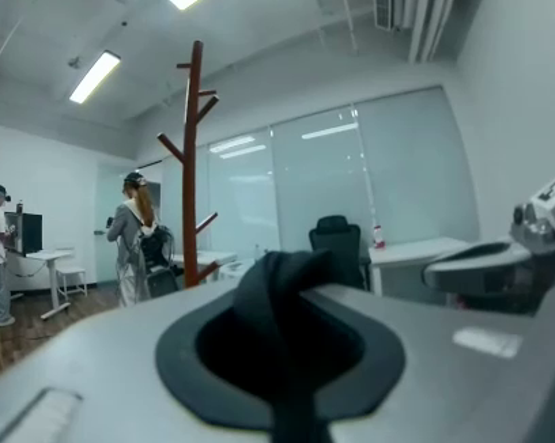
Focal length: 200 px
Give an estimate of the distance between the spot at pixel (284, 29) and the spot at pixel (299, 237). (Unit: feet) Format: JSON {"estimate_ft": 8.8}
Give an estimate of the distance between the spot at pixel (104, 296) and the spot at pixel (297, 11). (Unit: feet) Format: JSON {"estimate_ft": 16.4}
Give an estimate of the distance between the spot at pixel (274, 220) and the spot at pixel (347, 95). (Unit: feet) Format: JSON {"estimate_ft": 6.0}
